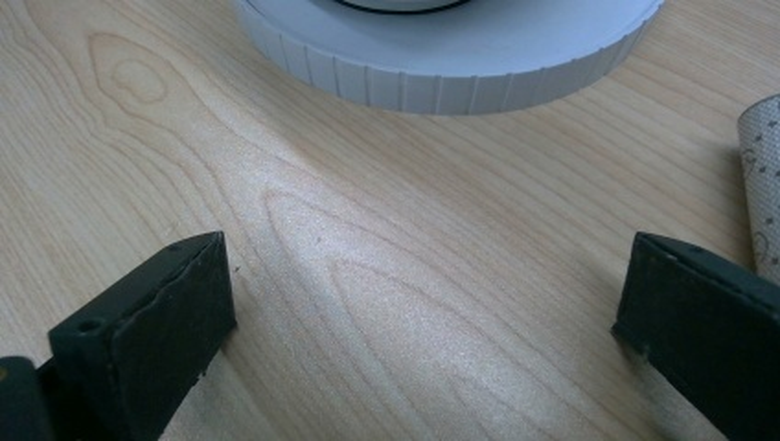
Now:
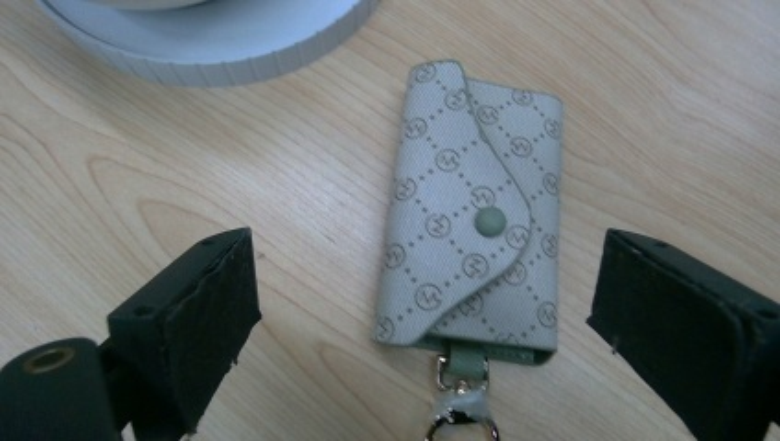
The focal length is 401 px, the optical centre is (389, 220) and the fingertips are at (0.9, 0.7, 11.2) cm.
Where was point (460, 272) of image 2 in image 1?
out of view
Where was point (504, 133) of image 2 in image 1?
out of view
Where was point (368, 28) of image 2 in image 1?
[638, 59]
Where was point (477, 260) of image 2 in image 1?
out of view
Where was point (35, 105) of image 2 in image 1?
[209, 122]
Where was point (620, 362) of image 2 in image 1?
out of view
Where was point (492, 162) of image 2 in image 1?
out of view
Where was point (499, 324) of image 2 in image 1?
out of view
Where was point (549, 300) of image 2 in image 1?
out of view
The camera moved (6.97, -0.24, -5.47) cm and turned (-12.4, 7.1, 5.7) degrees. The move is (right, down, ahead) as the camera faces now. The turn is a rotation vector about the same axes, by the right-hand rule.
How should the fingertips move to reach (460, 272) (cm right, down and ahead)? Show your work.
Same point in image 1: out of view, so can't triangulate
Estimated depth ~ 12.9 cm
Right of the camera = (x - centre x) * depth / focal length = (460 - 389) * 12.9 / 401 = 2.3 cm
Down from the camera = (y - centre y) * depth / focal length = (272 - 220) * 12.9 / 401 = 1.7 cm
From the fingertips = (right, down, depth) - fingertips = (2.3, 1.7, 12.9) - (0.9, 0.7, 11.2) = (1.4, 1.0, 1.7) cm
Between the fingers? maybe
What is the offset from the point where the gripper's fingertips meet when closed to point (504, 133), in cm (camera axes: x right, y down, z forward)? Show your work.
Same point in image 1: out of view, so can't triangulate
Estimated depth ~ 15.2 cm
Right of the camera = (x - centre x) * depth / focal length = (504 - 389) * 15.2 / 401 = 4.4 cm
Down from the camera = (y - centre y) * depth / focal length = (133 - 220) * 15.2 / 401 = -3.3 cm
From the fingertips = (right, down, depth) - fingertips = (4.4, -3.3, 15.2) - (0.9, 0.7, 11.2) = (3.5, -4.0, 4.0) cm
Between the fingers? no
